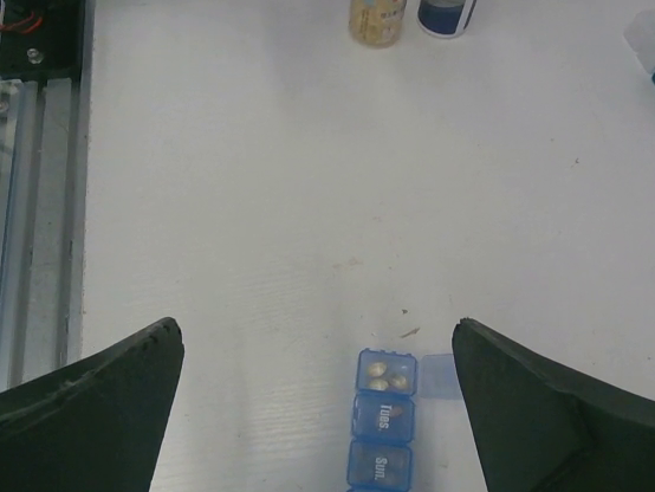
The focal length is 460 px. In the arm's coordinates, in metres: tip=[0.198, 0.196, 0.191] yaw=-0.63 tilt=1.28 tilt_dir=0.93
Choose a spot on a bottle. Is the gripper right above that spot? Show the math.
Bottle: pixel (377, 8)
Spot straight below the gripper: (314, 402)
Error right in the image ≈ 0.052 m
Error up in the image ≈ 0.333 m
Image right, in the arm's axes = (cos(yaw), sin(yaw)) = (cos(-0.63), sin(-0.63)) = (0.808, -0.589)
Image up, in the arm's axes = (-sin(yaw), cos(yaw)) = (0.589, 0.808)
Move = error right · image right + error up · image up = 0.052 · (0.808, -0.589) + 0.333 · (0.589, 0.808) = (0.238, 0.238) m
Target = tip + move = (0.198, 0.196) + (0.238, 0.238) = (0.436, 0.434) m
Length of the move = √(0.238² + 0.238²) = 0.337 m
Lined up (within 0.02 m)? 0.337 ≥ 0.02, so no
